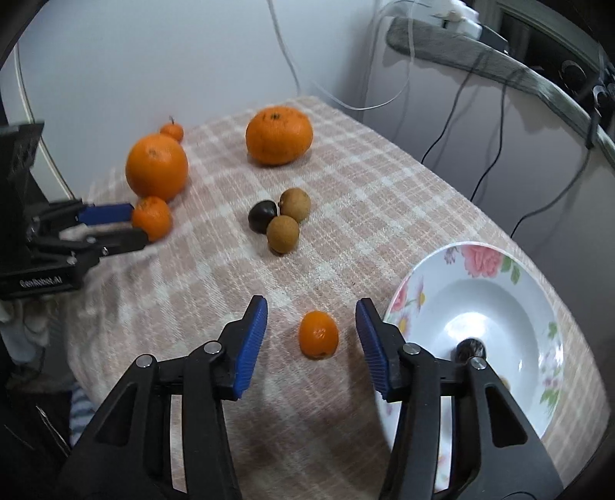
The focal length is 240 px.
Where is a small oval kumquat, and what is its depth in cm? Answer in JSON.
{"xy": [319, 334], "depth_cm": 12.7}
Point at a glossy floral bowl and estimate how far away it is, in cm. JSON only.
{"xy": [496, 269], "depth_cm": 14.5}
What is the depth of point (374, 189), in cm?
22.6
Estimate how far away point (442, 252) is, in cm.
14.3
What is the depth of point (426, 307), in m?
0.135
